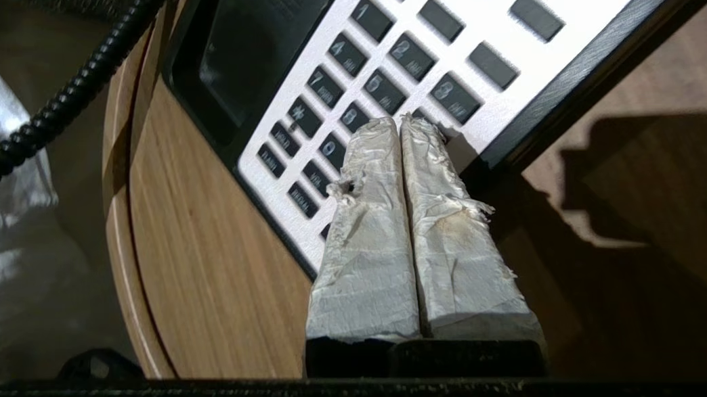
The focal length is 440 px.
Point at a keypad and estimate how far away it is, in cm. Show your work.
Position in the image: (383, 90)
Edge pixels: (370, 77), (399, 107)
Apparent size = √((399 - 370)² + (107 - 77)²) = 42 px
Real size ≈ 1.5 cm
Distance = focal length · real size / apparent size = 440 · 1.5 / 42 = 15.7 cm
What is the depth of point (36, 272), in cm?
44.4
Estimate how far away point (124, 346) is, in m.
0.53
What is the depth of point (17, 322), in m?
0.45
